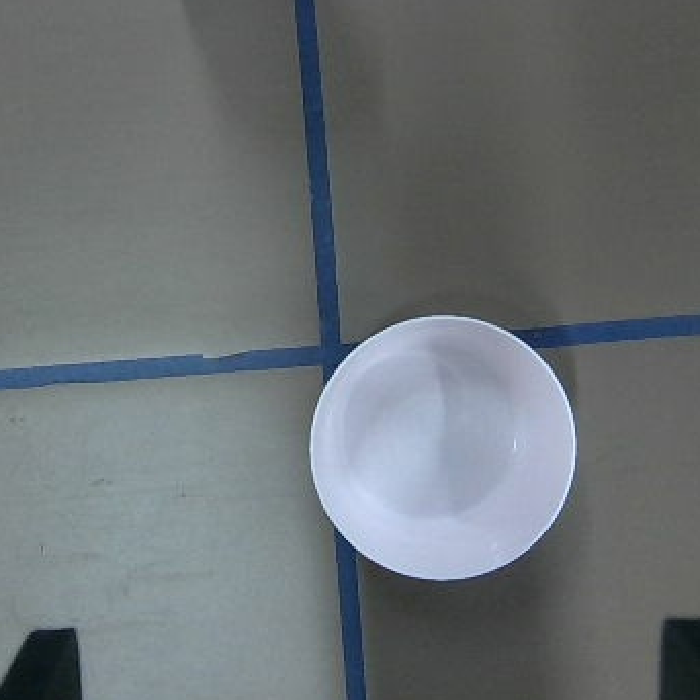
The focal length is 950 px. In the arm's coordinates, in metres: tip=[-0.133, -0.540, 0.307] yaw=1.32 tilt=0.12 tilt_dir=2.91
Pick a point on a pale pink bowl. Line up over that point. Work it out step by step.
Pale pink bowl: pixel (443, 447)
Spot straight below the gripper: (324, 432)
Offset right in the image ≈ 0.060 m
Offset up in the image ≈ -0.012 m
Image right, in the arm's axes = (cos(yaw), sin(yaw)) = (cos(1.32), sin(1.32)) = (0.248, 0.969)
Image up, in the arm's axes = (-sin(yaw), cos(yaw)) = (-0.969, 0.248)
Move = offset right × image right + offset up × image up = 0.060 × (0.248, 0.969) + (-0.012) × (-0.969, 0.248) = (0.027, 0.055) m
Target = tip + move = (-0.133, -0.540) + (0.027, 0.055) = (-0.106, -0.485) m
Distance to move = √(0.027² + 0.055²) = 0.061 m
Lined up already (within 0.02 m)? 0.061 ≥ 0.02, so no
